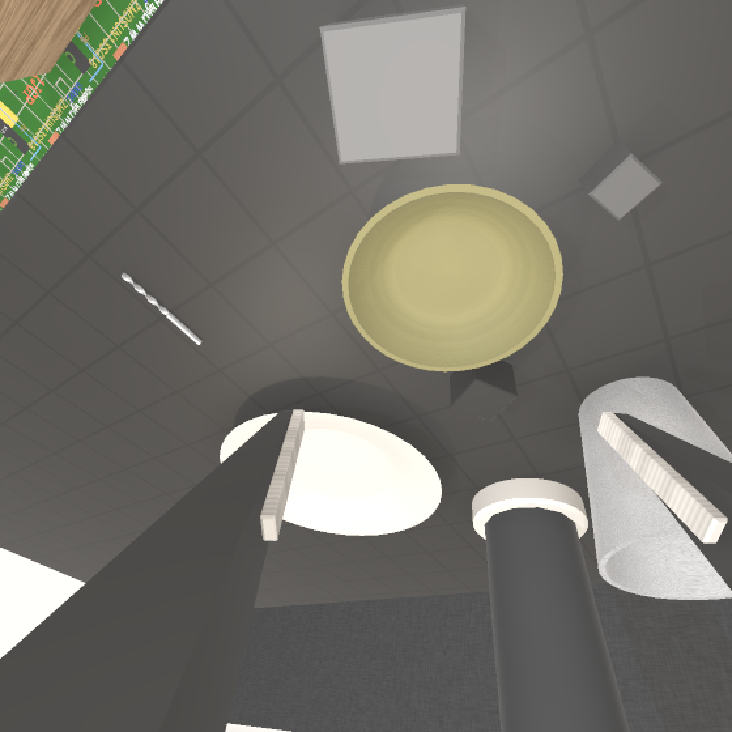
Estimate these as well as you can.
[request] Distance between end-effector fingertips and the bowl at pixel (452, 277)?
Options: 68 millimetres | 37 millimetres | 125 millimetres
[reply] 125 millimetres
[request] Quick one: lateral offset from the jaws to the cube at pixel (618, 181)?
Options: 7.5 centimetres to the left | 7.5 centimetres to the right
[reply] 7.5 centimetres to the right
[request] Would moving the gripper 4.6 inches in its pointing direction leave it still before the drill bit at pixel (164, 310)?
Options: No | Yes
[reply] Yes
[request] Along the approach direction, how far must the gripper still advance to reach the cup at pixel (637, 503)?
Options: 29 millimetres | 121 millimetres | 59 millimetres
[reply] 59 millimetres
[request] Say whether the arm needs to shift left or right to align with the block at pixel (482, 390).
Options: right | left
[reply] right
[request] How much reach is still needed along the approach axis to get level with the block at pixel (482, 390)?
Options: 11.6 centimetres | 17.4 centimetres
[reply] 11.6 centimetres
